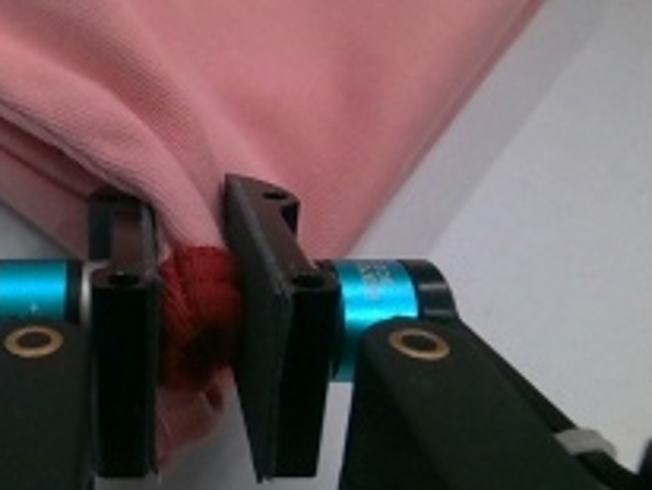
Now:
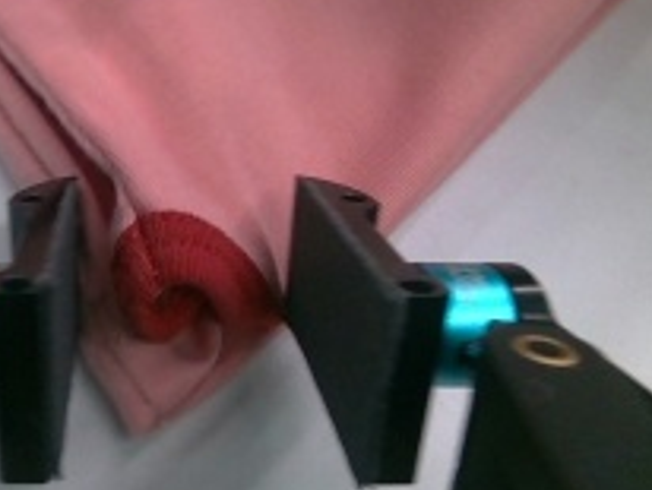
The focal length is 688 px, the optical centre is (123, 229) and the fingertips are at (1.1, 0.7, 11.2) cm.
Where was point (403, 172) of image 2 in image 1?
[354, 192]
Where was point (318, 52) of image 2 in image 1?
[256, 75]
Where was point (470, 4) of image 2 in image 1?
[404, 10]
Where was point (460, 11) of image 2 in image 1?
[395, 18]
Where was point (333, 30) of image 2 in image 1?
[270, 50]
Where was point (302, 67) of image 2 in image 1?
[241, 94]
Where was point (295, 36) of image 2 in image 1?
[232, 61]
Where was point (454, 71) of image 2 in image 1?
[392, 79]
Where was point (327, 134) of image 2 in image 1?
[279, 155]
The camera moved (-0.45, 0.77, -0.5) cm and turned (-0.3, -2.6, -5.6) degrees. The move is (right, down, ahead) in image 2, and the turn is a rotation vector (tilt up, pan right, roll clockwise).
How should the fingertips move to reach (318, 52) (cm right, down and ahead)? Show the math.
Match in image 1: (256, 75)
Lens distortion: small
Without the rotation = (256, 75) rotated by (0.3, 2.6, 5.6) degrees = (304, 85)
Shift in y = 85 - 52 = 33 px
Pixels from centre = 85 - 229 = -144 px
Depth = (focal length · move down - pixels from centre · move ahead) / shift = (688 · 0.77 - (-144) · (-0.5)) / 33 = (529.76 - 72) / 33 = 457.76 / 33 = 13.9 cm
Right of the camera = (x - centre x) · depth / focal length = (318 - 123) · 13.9 / 688 = 3.9 cm
Down from the camera = (y - centre y) · depth / focal length = (52 - 229) · 13.9 / 688 = -3.6 cm
Offset = (right, down, depth) - fingertips = (3.9, -3.6, 13.9) - (1.1, 0.7, 11.2) = (2.8, -4.3, 2.7) cm
Between the fingers? no
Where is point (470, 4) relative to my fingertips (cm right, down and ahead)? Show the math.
Match in image 1: (404, 10)
Lens distortion: small
Without the rotation = (404, 10) rotated by (0.3, 2.6, 5.6) degrees = (462, 32)
Shift in y = 32 - 4 = 28 px
Pixels from centre = 32 - 229 = -197 px
Depth = (focal length · move down - pixels from centre · move ahead) / shift = (688 · 0.77 - (-197) · (-0.5)) / 28 = (529.76 - 98.5) / 28 = 431.26 / 28 = 15.4 cm
Right of the camera = (x - centre x) · depth / focal length = (470 - 123) · 15.4 / 688 = 7.8 cm
Down from the camera = (y - centre y) · depth / focal length = (4 - 229) · 15.4 / 688 = -5.0 cm
Offset = (right, down, depth) - fingertips = (7.8, -5.0, 15.4) - (1.1, 0.7, 11.2) = (6.7, -5.7, 4.2) cm
Between the fingers? no
